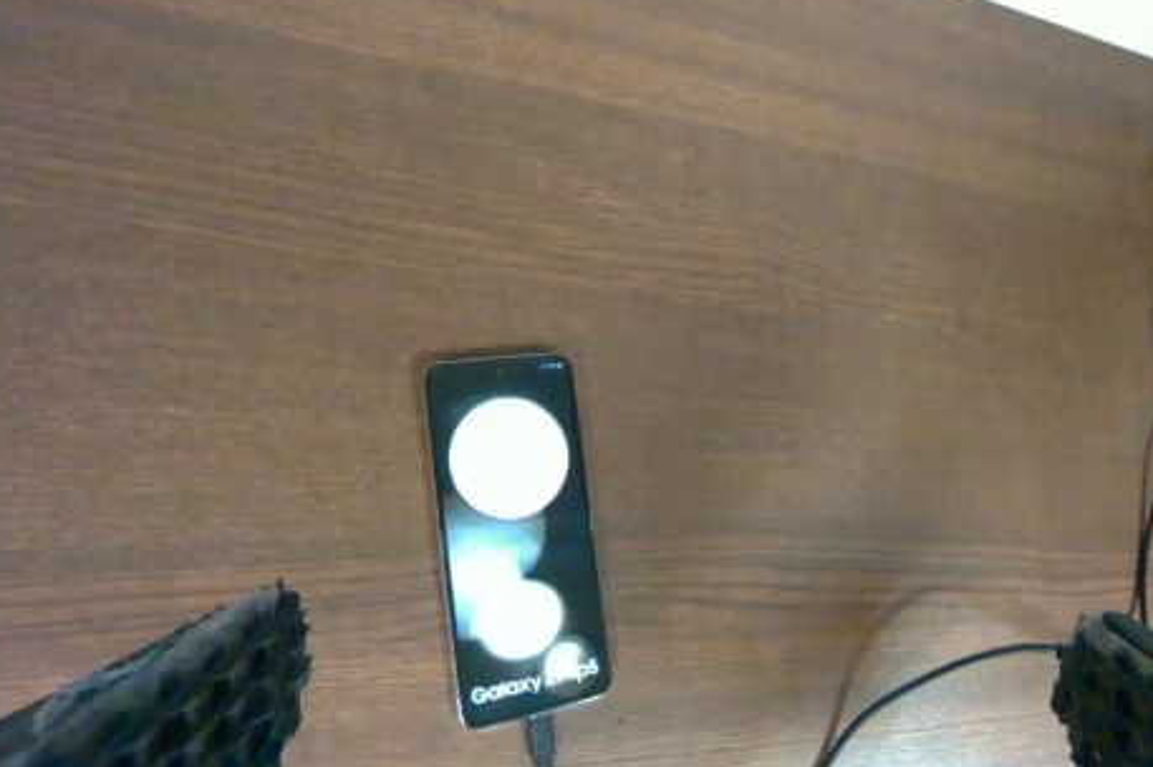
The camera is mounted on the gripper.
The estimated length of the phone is 166 millimetres.
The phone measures 70 millimetres across.
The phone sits 380 millimetres from the camera.
